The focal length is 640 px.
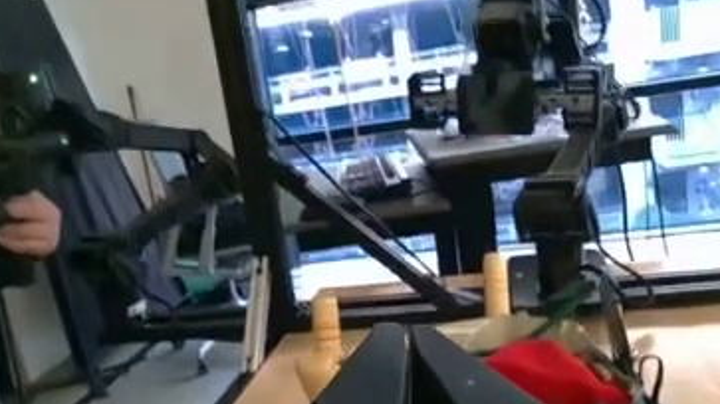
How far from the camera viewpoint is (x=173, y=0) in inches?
143.45

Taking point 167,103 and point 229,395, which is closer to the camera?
point 229,395

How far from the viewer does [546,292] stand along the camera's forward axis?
785mm

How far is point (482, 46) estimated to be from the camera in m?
0.618

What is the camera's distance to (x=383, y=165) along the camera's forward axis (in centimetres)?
154.8

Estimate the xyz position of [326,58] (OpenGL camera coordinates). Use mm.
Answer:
(-211, 884, -4021)

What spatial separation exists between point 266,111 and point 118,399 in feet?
8.074

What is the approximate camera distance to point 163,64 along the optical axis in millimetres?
3690

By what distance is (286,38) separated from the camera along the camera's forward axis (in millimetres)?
4057

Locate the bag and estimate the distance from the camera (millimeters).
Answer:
(578, 385), 314 millimeters

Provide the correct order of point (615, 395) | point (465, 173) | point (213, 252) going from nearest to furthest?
point (615, 395) < point (465, 173) < point (213, 252)

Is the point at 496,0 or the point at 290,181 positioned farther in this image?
the point at 290,181

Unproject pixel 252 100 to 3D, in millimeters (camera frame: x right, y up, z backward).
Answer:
(-132, 125, -794)

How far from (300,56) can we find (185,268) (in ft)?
5.543

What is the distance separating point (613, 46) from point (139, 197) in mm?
2728

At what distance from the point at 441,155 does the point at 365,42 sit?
2.834 metres

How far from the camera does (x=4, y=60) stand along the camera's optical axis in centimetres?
278.9

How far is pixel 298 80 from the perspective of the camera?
13.414 ft
